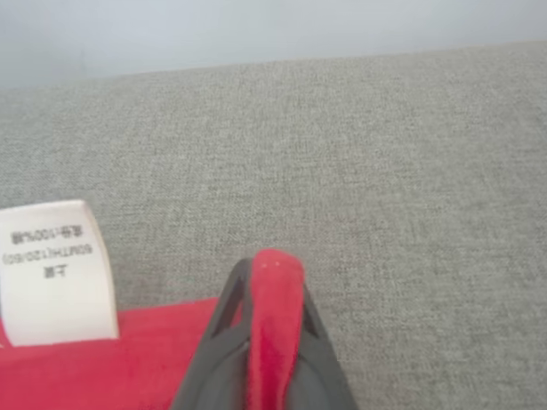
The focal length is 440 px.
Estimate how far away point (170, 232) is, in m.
0.149
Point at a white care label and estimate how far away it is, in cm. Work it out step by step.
Pixel: (52, 262)
Edges: (47, 202), (61, 341)
Size in the image = sqrt((61 - 47)**2 + (341 - 202)**2) = 140 px
Actual size ~ 3.7 cm
Depth = focal length * actual size / size in the image = 440 * 3.7 / 140 = 11.6 cm
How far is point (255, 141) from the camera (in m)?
0.179
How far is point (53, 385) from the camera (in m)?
0.112
